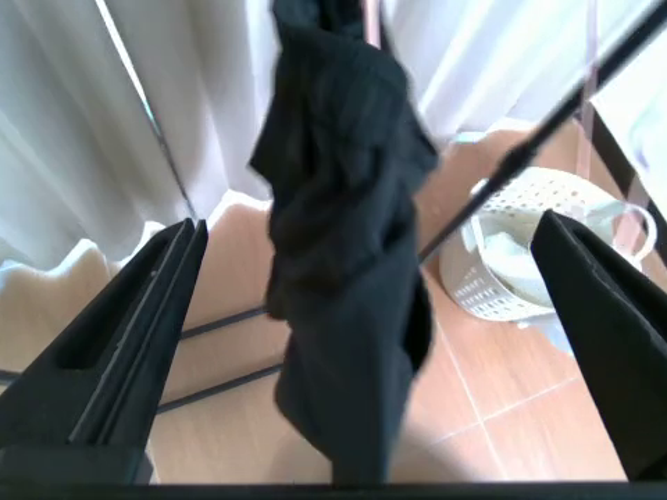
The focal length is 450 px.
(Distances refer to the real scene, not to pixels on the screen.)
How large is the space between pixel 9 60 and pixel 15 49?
0.072 ft

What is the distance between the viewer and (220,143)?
3.573ft

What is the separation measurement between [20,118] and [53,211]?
0.36 metres

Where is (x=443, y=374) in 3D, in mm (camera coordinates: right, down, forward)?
(312, 354, 1282)

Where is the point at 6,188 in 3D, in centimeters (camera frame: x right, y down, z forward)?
(-65.2, -12.3, 89.6)

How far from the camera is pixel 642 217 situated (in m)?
1.10

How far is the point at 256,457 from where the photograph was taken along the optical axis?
1150mm

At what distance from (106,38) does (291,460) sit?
3.323ft

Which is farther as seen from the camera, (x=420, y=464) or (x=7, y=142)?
(x=420, y=464)

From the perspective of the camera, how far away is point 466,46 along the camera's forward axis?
1.08m

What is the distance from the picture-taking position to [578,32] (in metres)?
1.19

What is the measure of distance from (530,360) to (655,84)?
0.94 m

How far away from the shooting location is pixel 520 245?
1383 mm

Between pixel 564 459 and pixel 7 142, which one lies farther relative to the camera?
pixel 564 459

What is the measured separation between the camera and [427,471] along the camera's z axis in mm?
1177

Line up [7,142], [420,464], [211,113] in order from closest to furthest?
1. [7,142]
2. [211,113]
3. [420,464]

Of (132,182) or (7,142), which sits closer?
(7,142)

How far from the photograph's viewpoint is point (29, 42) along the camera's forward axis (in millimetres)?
645

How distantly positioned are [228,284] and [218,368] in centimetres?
24.2

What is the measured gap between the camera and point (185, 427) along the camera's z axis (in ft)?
3.80

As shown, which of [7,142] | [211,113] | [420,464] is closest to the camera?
[7,142]

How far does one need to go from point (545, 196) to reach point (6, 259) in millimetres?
1473

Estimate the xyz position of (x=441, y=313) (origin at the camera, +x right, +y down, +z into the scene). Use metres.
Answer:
(0.319, 0.189, 1.347)
